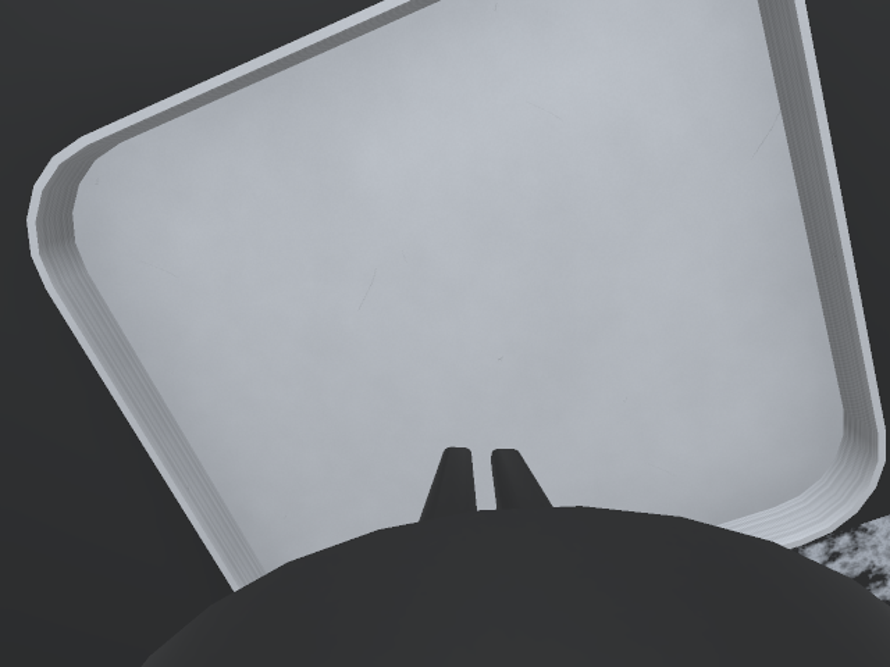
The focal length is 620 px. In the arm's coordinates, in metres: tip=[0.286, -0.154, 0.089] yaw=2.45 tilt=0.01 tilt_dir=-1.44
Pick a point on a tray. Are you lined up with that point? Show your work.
Tray: at (480, 273)
Spot straight below the gripper: (464, 288)
Error right in the picture ≈ 0.006 m
Error up in the picture ≈ 0.006 m
Picture right, in the arm's axes = (cos(yaw), sin(yaw)) = (cos(2.45), sin(2.45)) = (-0.770, 0.638)
Picture up, in the arm's axes = (-sin(yaw), cos(yaw)) = (-0.638, -0.770)
Move = error right * picture right + error up * picture up = 0.006 * (-0.770, 0.638) + 0.006 * (-0.638, -0.770) = (-0.008, -0.001) m
Goal = tip + move = (0.286, -0.154) + (-0.008, -0.001) = (0.278, -0.155) m
Length of the move = sqrt((-0.008)^2 + (-0.001)^2) = 0.008 m
Lined up (within 0.02 m)? 0.008 < 0.02, so yes
